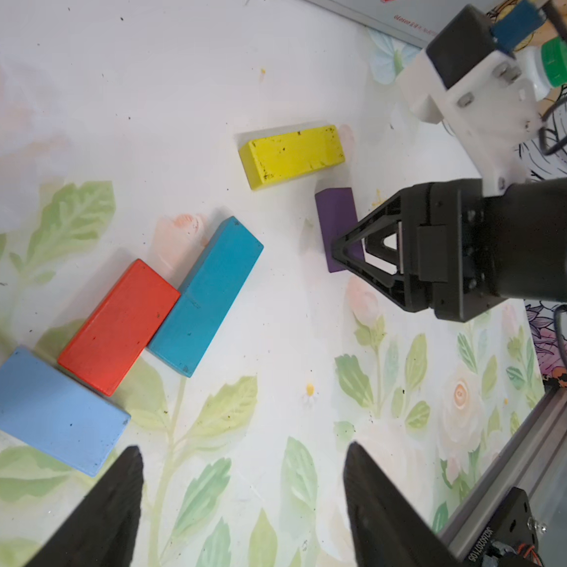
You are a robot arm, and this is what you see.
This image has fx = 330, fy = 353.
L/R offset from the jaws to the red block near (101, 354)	72 millimeters to the left
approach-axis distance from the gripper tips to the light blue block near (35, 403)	45 millimeters
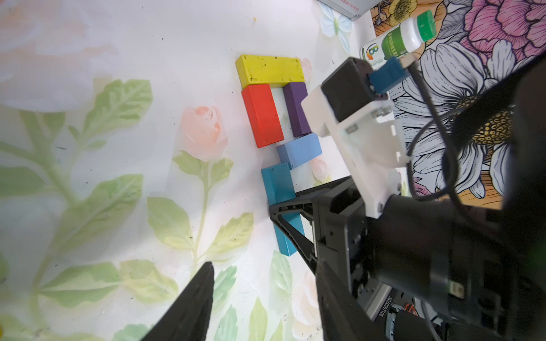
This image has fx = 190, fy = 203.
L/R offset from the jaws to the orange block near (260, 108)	7 millimeters to the left
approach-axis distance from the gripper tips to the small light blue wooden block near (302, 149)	151 millimeters
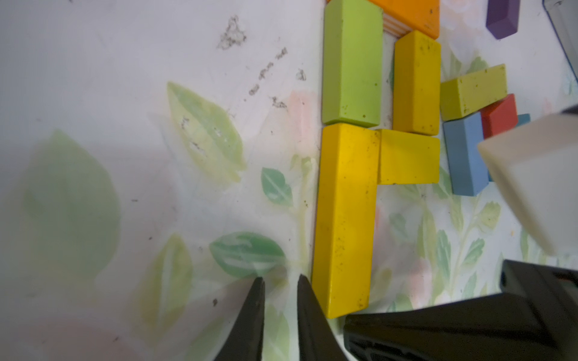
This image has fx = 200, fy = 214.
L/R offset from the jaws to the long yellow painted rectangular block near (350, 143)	34 millimeters to the right
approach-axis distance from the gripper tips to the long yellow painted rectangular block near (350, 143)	35 millimeters
